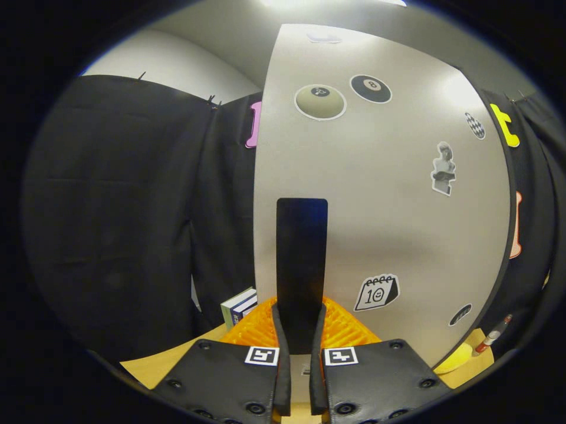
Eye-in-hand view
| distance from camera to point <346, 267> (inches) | 6 |
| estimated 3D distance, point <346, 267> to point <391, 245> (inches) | 2 |
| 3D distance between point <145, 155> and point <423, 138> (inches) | 40 |
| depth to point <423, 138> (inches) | 6 |
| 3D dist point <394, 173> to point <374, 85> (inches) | 5 |
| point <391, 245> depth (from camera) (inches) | 6 |
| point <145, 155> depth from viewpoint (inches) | 29 |
